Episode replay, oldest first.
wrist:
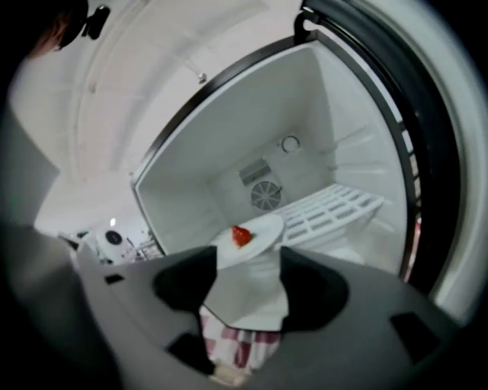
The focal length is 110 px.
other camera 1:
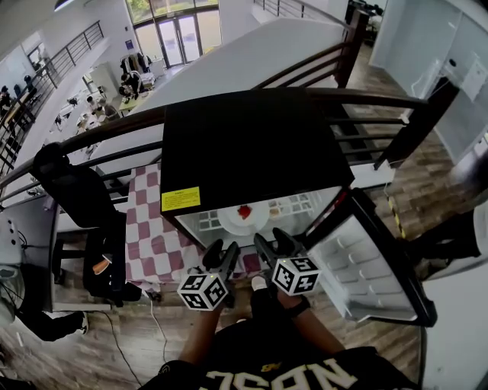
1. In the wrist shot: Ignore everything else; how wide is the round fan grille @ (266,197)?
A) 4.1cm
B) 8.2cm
B)
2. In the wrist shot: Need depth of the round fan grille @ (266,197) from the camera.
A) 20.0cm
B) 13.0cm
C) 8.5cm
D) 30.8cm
D)
